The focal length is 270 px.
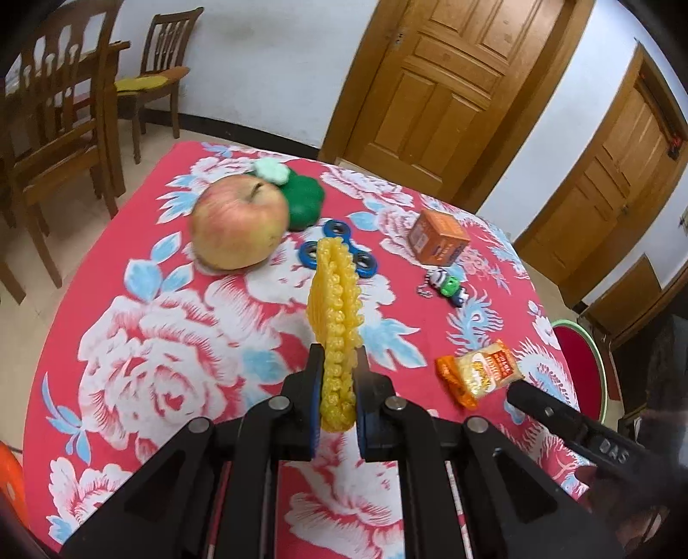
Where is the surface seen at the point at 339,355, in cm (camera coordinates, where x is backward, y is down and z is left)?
(-10.0, 2.8, 0.1)

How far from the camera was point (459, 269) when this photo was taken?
296mm

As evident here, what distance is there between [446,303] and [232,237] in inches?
7.97

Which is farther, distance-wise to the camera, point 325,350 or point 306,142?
point 306,142

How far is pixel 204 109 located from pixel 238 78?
33.8 cm

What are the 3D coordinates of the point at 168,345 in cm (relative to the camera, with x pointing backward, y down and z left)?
(-14.4, 4.0, 11.3)

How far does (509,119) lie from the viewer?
3.435 ft

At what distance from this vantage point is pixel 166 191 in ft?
0.749

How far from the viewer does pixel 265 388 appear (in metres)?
0.151

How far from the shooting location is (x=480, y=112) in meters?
1.138

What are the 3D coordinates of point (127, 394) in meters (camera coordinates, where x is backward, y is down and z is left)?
(-0.114, 0.069, 0.133)

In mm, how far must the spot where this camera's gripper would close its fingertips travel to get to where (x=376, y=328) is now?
80

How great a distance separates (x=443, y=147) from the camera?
1380 millimetres

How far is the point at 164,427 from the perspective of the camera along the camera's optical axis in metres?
0.113

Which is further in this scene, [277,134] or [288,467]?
[277,134]

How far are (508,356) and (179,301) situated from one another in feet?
0.916

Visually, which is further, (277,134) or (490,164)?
(277,134)

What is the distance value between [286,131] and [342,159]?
0.450 metres

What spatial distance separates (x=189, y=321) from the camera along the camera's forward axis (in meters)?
0.160

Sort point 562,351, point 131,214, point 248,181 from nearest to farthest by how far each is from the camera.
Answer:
point 248,181
point 131,214
point 562,351

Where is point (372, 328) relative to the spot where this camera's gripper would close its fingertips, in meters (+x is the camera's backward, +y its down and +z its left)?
(-0.074, 0.000, -0.025)

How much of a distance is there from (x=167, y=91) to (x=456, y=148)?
175.0 cm

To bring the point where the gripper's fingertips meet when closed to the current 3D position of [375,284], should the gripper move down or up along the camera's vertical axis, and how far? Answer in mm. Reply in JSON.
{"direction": "up", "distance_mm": 34}

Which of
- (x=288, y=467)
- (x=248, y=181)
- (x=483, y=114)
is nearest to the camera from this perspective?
(x=288, y=467)

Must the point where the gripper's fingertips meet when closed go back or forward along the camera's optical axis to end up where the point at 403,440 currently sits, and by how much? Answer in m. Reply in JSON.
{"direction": "back", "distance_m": 0.069}

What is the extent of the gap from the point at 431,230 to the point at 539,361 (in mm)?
209

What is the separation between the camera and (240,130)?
1.360 metres
